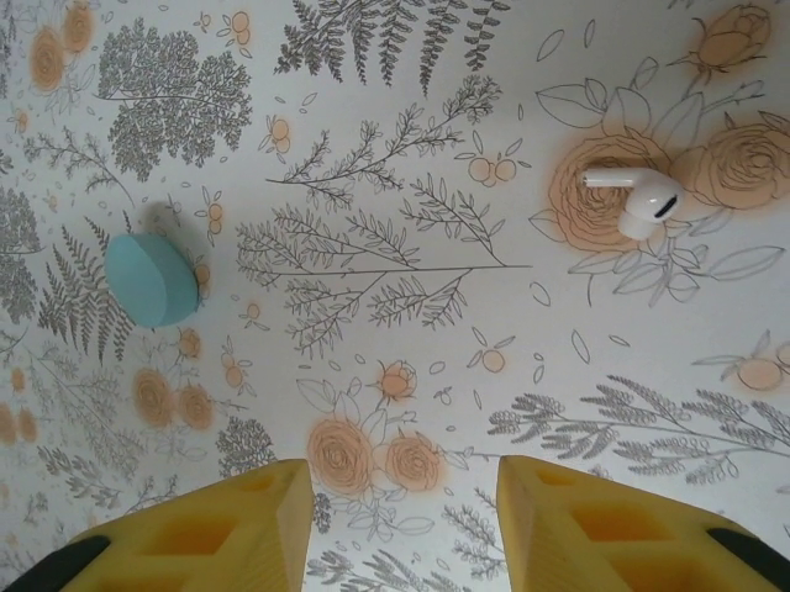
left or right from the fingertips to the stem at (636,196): Right
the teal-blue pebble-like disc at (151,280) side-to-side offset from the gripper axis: 5.2 inches to the left
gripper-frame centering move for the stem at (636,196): 3.0 inches to the right; 1.4 inches up
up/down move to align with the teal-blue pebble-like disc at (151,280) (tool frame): 1.2 inches down
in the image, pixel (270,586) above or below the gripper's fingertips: Below
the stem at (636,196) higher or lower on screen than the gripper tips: Higher
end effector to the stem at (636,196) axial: 3.4 inches
